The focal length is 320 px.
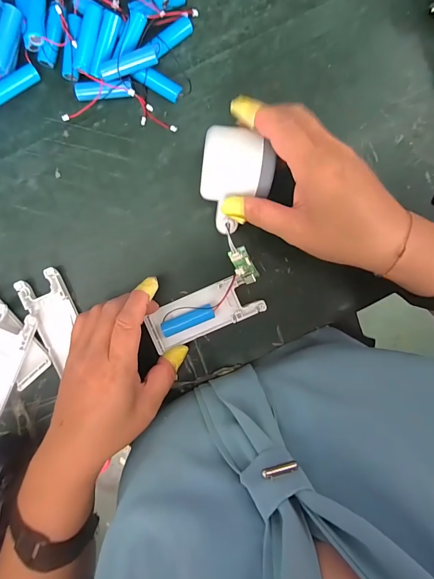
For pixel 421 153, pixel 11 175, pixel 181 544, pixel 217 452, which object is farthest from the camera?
pixel 421 153

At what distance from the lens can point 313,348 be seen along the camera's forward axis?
0.310 meters

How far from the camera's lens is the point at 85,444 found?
0.782 ft

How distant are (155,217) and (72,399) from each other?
16.4 centimetres

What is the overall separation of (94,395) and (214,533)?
114 millimetres

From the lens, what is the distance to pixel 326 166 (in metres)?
0.212

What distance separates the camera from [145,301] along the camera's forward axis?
25.8 centimetres

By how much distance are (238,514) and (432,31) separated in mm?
418

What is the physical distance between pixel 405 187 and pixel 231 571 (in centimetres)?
32.0

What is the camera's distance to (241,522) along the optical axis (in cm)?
20.8

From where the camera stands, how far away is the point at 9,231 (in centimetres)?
28.0

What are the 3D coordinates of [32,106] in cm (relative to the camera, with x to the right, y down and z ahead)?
(-16.8, -16.6, 26.4)

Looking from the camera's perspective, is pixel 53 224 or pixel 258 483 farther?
pixel 53 224

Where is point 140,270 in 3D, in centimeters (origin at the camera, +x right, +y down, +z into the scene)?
(-7.3, -1.9, 29.9)

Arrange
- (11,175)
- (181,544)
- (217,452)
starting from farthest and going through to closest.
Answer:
(11,175) → (217,452) → (181,544)

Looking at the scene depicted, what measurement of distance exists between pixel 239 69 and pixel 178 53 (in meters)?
0.057

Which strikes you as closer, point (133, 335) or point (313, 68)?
point (133, 335)

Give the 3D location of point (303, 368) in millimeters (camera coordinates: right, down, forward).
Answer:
(70, 64, 288)

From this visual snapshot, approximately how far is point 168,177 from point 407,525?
0.930ft

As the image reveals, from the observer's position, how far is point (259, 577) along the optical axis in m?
0.190

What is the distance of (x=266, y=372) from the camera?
0.298 meters

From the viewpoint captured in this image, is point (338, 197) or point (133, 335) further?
point (133, 335)

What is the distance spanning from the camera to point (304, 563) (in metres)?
0.193
